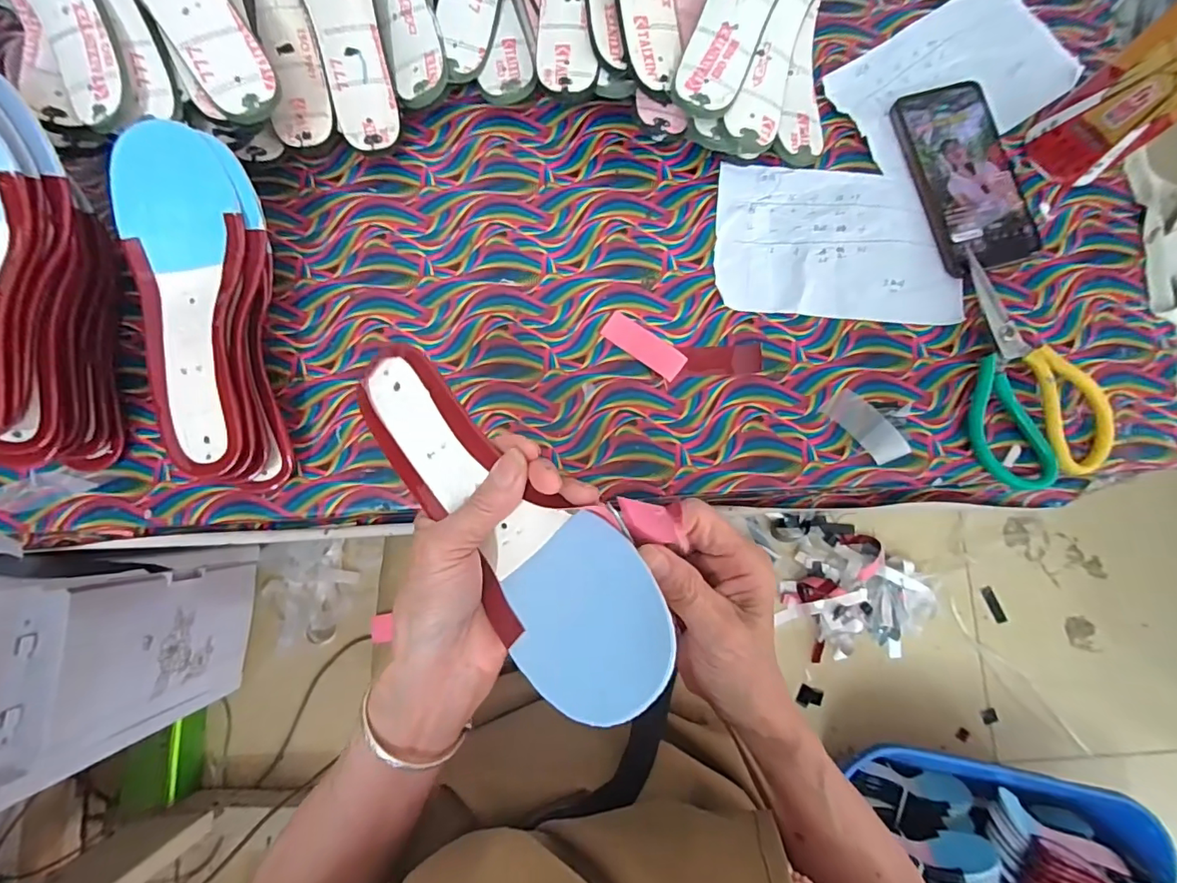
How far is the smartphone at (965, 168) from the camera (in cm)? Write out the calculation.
Edge pixels: (931, 89), (997, 266)
True span across the view ~ 15.8 cm
Apparent span = sqrt((997 - 931)**2 + (266 - 89)**2) = 189 px
Focal length ~ 510 px
Distance from the camera = focal length * true span / apparent span = 510 * 15.8 / 189 = 42.6 cm
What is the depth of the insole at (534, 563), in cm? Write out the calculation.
Edge pixels: (403, 347), (633, 721)
True span across the view ~ 22.6 cm
Apparent span = sqrt((633 - 403)**2 + (721 - 347)**2) = 439 px
Distance from the camera = focal length * true span / apparent span = 510 * 22.6 / 439 = 26.3 cm
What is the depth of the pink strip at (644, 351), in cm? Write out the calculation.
Edge pixels: (607, 320), (681, 371)
True span across the view ~ 7.3 cm
Apparent span = sqrt((681 - 607)**2 + (371 - 320)**2) = 90 px
Distance from the camera = focal length * true span / apparent span = 510 * 7.3 / 90 = 41.4 cm
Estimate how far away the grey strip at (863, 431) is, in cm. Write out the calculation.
Edge pixels: (834, 394), (900, 458)
True span across the view ~ 7.2 cm
Apparent span = sqrt((900 - 834)**2 + (458 - 394)**2) = 92 px
Distance from the camera = focal length * true span / apparent span = 510 * 7.2 / 92 = 39.9 cm
